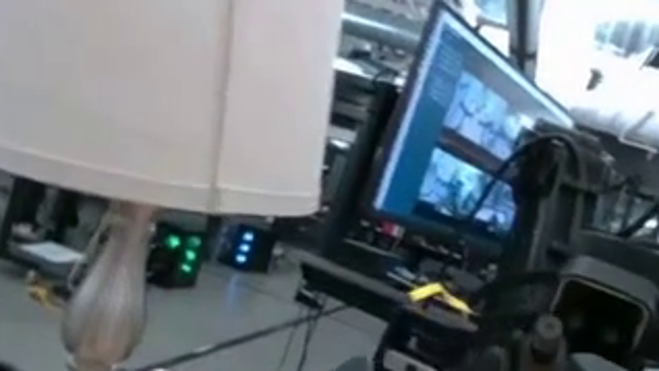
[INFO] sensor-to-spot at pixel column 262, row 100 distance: 45 cm
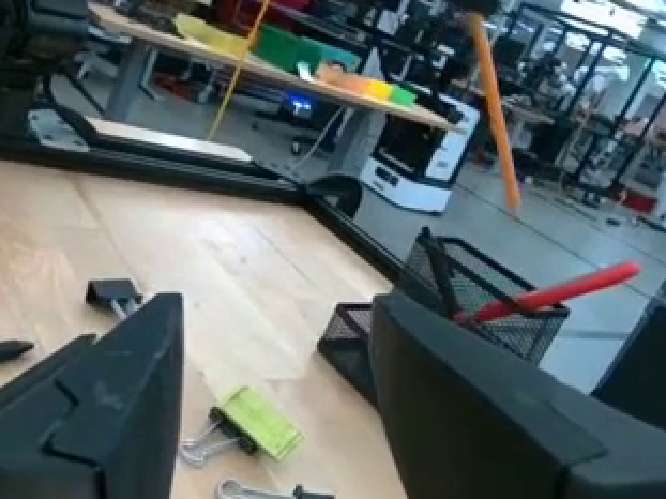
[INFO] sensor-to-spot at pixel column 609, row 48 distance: 555 cm
